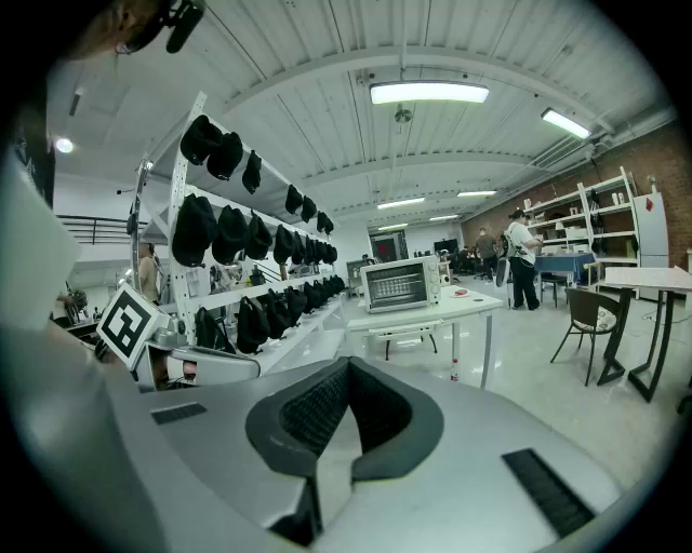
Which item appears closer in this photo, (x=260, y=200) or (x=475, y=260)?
(x=260, y=200)

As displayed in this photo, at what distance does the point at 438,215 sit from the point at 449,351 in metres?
4.569

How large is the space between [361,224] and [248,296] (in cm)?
488.4

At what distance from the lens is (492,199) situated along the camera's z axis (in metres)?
3.828

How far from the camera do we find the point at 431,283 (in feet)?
2.682

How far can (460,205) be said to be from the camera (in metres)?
4.361

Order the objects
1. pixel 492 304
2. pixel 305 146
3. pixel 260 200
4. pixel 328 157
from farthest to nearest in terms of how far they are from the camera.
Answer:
pixel 328 157 > pixel 305 146 > pixel 260 200 > pixel 492 304

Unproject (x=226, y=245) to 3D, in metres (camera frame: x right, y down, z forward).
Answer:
(-0.491, -0.129, 0.559)

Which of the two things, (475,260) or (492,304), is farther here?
(475,260)

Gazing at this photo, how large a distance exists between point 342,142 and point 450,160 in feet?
6.551

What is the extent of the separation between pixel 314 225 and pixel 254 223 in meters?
1.632

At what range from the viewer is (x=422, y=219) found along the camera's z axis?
485.6 centimetres

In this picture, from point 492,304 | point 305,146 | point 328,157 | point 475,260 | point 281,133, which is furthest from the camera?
point 475,260

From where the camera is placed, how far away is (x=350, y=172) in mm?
2649

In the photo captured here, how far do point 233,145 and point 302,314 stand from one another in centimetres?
146.3

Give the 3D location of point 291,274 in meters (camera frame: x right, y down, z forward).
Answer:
(-0.743, -0.038, 2.035)

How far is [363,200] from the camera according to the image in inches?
169.74

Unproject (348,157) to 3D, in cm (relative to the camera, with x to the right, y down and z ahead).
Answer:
(-0.6, -203.6, 238.1)

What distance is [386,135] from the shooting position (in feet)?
6.301

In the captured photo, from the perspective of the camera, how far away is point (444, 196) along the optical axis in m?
4.107

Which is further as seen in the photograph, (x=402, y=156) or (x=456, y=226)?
(x=456, y=226)

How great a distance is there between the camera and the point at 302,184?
2819mm

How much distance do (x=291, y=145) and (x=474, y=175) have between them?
4.144 meters
